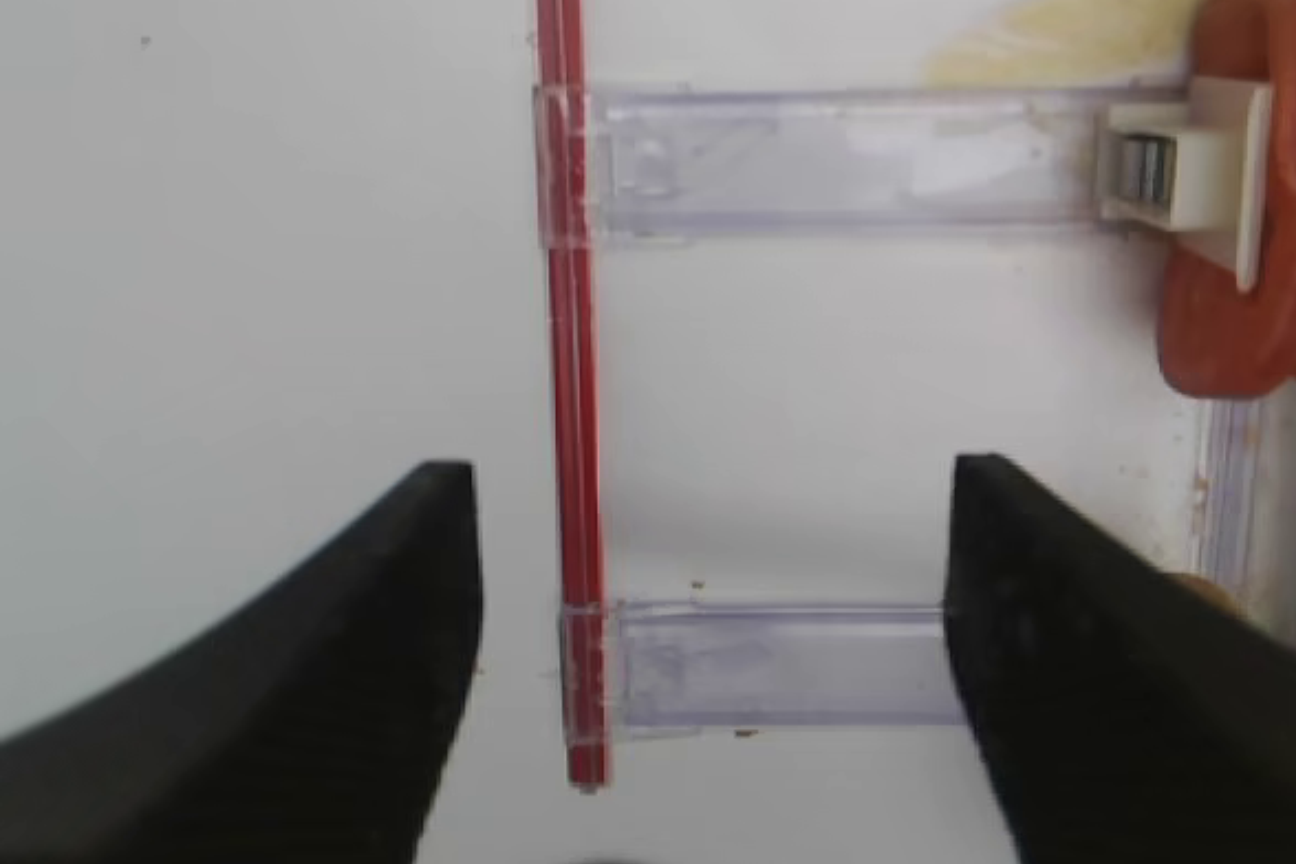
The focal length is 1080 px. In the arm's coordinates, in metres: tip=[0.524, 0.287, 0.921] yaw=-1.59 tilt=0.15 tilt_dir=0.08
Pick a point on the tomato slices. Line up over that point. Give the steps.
Tomato slices: pixel (1290, 170)
Spot straight below the gripper: (715, 261)
Gap right in the picture ≈ 0.110 m
Gap up in the picture ≈ 0.028 m
Picture right, in the arm's axes = (cos(yaw), sin(yaw)) = (cos(-1.59), sin(-1.59)) = (-0.019, -1.000)
Picture up, in the arm's axes = (-sin(yaw), cos(yaw)) = (1.000, -0.019)
Move = gap right · picture right + gap up · picture up = 0.110 · (-0.019, -1.000) + 0.028 · (1.000, -0.019) = (0.026, -0.111) m
Goal = tip + move = (0.524, 0.287) + (0.026, -0.111) = (0.550, 0.176) m
Distance to move = √(0.026² + (-0.111)²) = 0.114 m
Lined up to begin with (within 0.02 m)? 0.114 ≥ 0.02, so no
